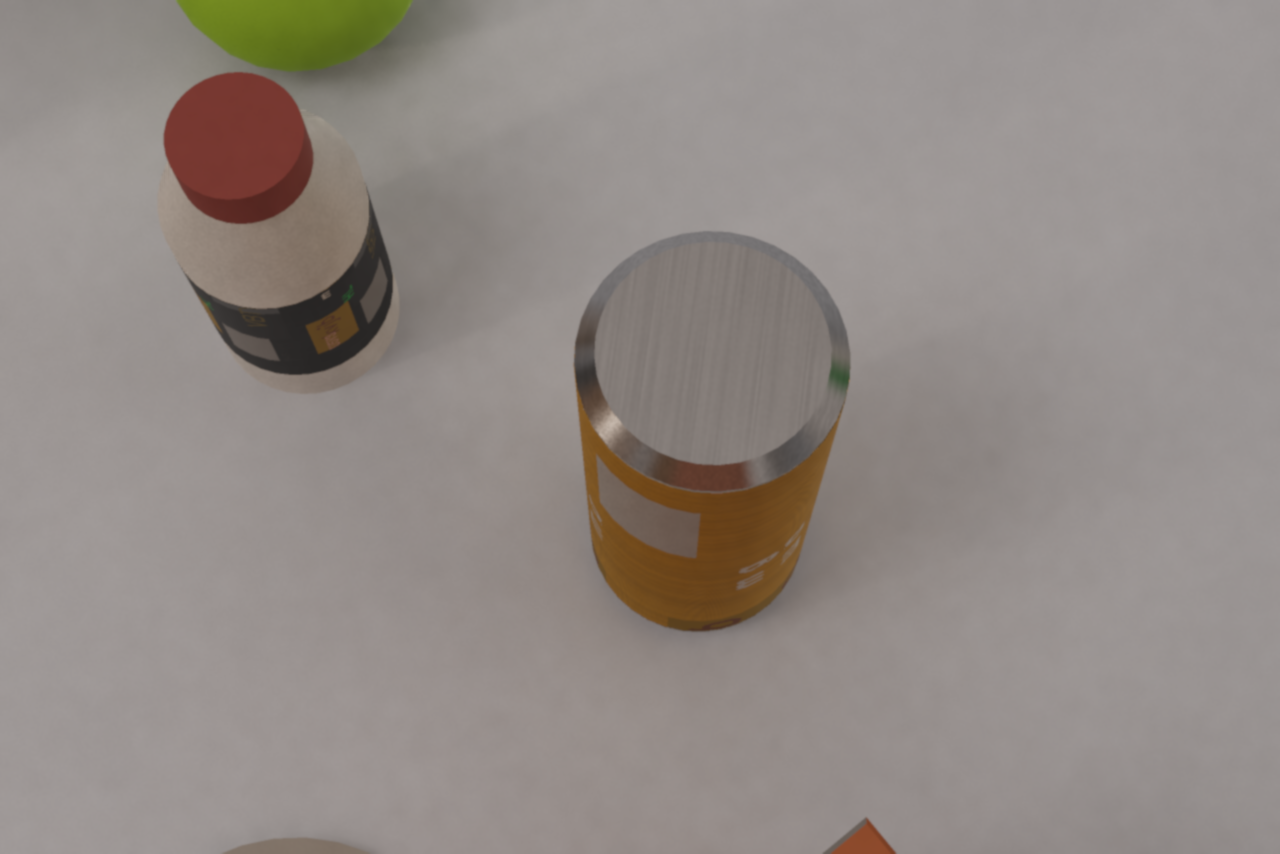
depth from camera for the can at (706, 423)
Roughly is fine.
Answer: 38 centimetres
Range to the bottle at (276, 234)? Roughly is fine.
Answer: 45 centimetres
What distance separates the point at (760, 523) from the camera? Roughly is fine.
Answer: 41 centimetres
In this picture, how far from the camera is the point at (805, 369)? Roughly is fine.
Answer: 38 centimetres
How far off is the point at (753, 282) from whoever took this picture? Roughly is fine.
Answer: 39 centimetres
